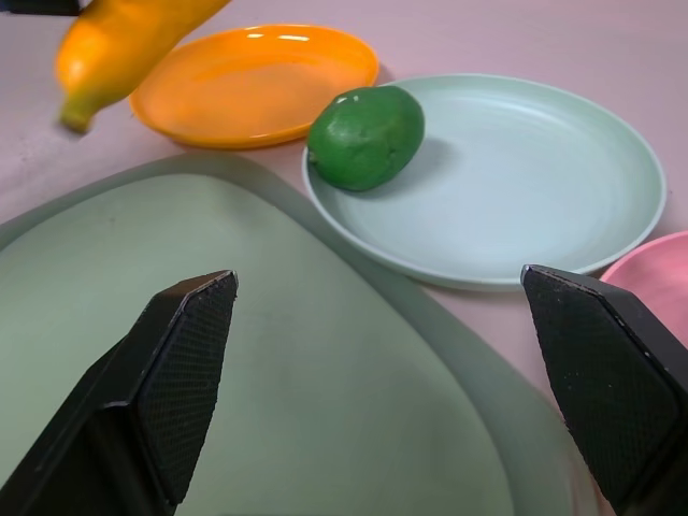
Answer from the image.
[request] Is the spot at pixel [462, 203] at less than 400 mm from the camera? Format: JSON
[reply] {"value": true}
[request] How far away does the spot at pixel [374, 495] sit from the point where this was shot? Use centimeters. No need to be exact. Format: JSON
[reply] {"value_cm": 15}
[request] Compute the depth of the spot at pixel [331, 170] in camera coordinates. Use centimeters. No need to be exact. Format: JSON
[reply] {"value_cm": 24}
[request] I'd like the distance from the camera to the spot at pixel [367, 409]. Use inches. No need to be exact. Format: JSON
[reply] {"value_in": 7}
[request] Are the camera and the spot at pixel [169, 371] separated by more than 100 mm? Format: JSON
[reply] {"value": false}
